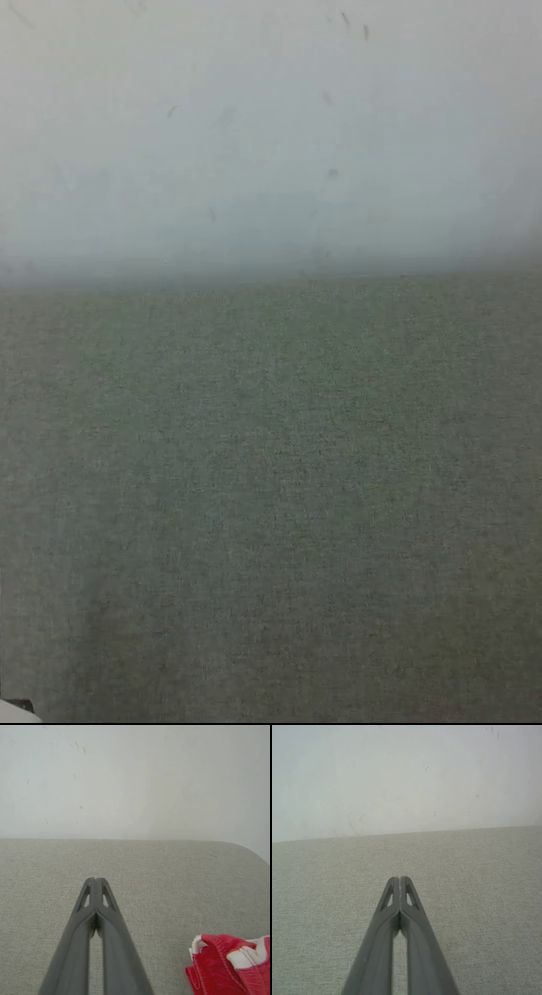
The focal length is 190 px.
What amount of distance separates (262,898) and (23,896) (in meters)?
0.38

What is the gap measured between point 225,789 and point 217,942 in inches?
18.04

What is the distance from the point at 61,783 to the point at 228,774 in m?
0.44

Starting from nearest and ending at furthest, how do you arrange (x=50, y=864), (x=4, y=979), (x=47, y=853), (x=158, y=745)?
(x=4, y=979) → (x=50, y=864) → (x=47, y=853) → (x=158, y=745)

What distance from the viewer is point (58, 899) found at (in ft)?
0.87

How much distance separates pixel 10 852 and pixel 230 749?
1.880ft

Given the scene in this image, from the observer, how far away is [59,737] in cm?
43.6

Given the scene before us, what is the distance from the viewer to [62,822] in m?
0.57

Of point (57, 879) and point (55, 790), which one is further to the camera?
point (55, 790)

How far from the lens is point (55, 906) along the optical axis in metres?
0.26

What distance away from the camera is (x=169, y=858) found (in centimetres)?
39.9

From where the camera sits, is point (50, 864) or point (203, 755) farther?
point (203, 755)

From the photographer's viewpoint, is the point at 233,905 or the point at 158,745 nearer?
the point at 233,905

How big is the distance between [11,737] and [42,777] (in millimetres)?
122

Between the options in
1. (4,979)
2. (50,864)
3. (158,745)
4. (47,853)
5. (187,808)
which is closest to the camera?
(4,979)

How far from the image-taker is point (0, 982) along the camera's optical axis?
0.565 ft

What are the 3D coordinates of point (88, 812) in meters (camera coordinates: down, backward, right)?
(-0.148, -0.556, -0.144)

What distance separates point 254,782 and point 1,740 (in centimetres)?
67.6

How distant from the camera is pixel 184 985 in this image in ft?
0.66

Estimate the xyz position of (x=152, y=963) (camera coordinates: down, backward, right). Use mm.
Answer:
(117, -214, 19)

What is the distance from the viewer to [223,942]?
210mm

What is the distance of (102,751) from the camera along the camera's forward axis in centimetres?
46.3

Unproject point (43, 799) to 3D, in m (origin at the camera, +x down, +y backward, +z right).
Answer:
(-0.187, -0.526, -0.279)
